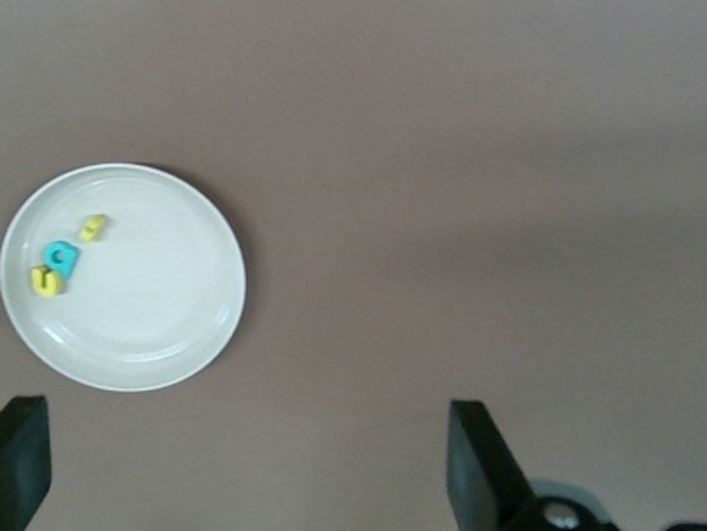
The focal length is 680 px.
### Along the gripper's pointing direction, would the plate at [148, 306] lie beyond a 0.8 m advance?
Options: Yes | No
No

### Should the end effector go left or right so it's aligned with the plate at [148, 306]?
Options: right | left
left

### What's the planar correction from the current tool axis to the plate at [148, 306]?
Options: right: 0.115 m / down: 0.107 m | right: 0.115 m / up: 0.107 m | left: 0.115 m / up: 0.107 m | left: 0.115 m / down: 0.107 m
left: 0.115 m / down: 0.107 m

